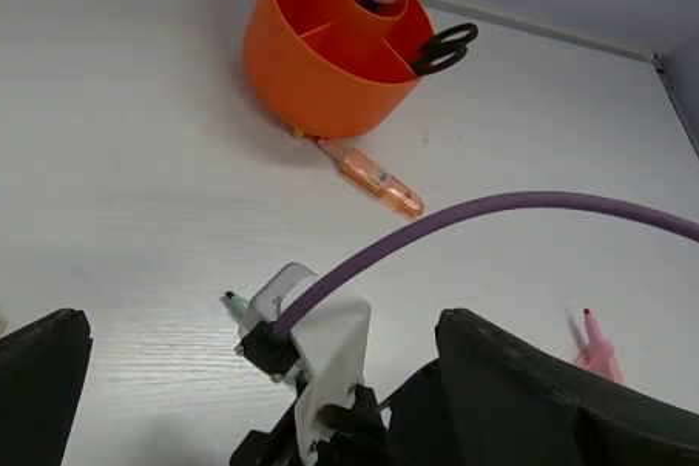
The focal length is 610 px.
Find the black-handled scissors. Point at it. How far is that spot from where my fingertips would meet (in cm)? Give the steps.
Where the fingertips would meet: pixel (261, 321), depth ~ 14.9 cm
Black-handled scissors: pixel (443, 50), depth ~ 47.0 cm
Ahead = object depth - fingertip depth = 47.0 - 14.9 = 32.1 cm
Right of the fingertips ~ 13.0 cm
Down from the fingertips ~ -17.7 cm
Total distance = sqrt(ahead**2 + right**2 + down**2) = sqrt(32.1**2 + 13.0**2 + (-17.7)**2) = 38.9 cm
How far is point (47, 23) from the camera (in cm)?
46.4
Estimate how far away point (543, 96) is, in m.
0.698
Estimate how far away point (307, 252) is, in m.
0.472
